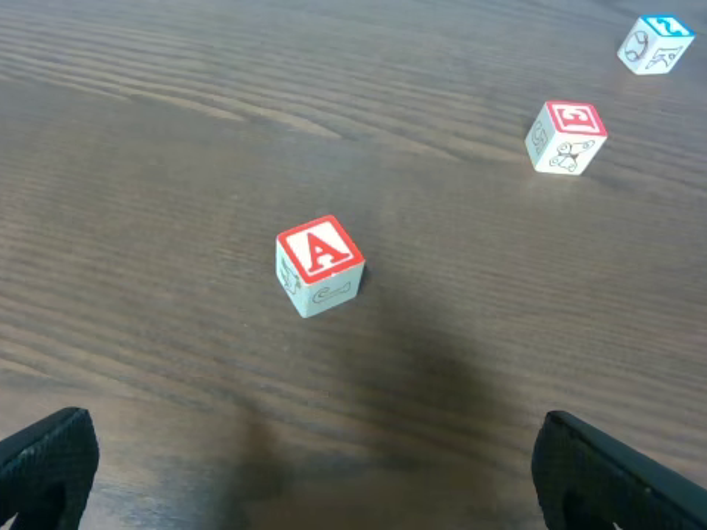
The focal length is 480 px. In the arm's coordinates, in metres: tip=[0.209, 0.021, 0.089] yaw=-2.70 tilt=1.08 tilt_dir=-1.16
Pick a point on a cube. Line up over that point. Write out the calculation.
Cube: at (318, 258)
Where the gripper would land: (288, 514)
Error right in the image ≈ 0.008 m
Error up in the image ≈ 0.095 m
Image right, in the arm's axes = (cos(yaw), sin(yaw)) = (cos(-2.70), sin(-2.70)) = (-0.904, -0.427)
Image up, in the arm's axes = (-sin(yaw), cos(yaw)) = (0.427, -0.904)
Move = error right × image right + error up × image up = 0.008 × (-0.904, -0.427) + 0.095 × (0.427, -0.904) = (0.033, -0.089) m
Goal = tip + move = (0.209, 0.021) + (0.033, -0.089) = (0.242, -0.068) m
Distance to move = √(0.033² + (-0.089)²) = 0.095 m
Lined up already (within 0.02 m)? 0.095 ≥ 0.02, so no
